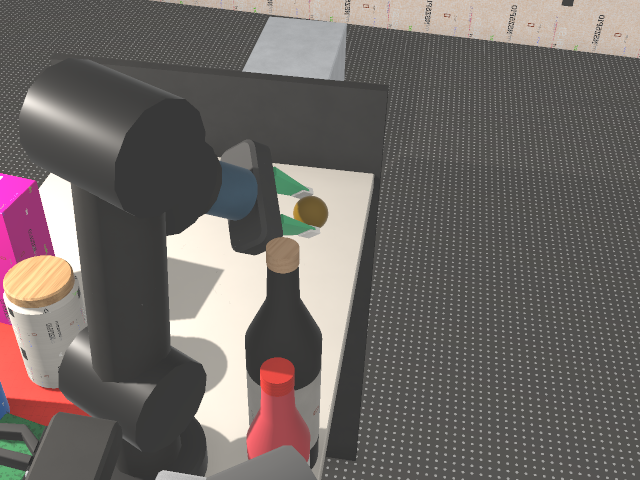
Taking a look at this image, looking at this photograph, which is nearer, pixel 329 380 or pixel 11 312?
pixel 11 312

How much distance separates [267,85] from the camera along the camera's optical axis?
124.7 centimetres

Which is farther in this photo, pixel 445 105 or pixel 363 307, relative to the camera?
pixel 445 105

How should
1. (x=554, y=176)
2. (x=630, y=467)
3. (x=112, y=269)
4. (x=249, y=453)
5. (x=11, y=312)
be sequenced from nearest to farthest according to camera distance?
(x=112, y=269) < (x=249, y=453) < (x=11, y=312) < (x=630, y=467) < (x=554, y=176)

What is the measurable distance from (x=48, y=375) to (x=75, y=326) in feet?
0.245

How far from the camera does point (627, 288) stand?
2.318 metres

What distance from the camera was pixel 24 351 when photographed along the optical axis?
2.993ft

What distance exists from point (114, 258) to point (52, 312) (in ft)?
0.866

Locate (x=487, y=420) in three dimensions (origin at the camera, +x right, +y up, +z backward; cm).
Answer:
(41.2, -44.4, -193.3)

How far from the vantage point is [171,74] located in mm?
1262

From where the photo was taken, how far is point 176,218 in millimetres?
744

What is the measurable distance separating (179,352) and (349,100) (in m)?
0.605

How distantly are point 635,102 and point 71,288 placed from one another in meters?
2.848

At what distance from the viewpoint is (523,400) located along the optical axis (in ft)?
6.509

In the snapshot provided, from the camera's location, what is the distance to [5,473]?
2.681 feet

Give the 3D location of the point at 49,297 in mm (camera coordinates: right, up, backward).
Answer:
(-296, -63, -860)

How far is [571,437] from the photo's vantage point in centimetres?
189.9

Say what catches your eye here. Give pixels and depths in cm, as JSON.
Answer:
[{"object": "ball", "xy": [311, 211], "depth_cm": 93.0}, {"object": "jar", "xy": [44, 313], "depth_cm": 86.5}]
